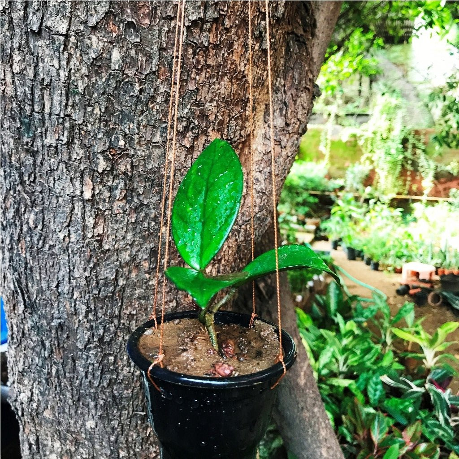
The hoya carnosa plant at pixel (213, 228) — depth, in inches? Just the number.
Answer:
18.3
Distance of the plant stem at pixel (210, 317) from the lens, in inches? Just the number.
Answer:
18.8
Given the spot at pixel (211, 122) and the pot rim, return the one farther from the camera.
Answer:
spot at pixel (211, 122)
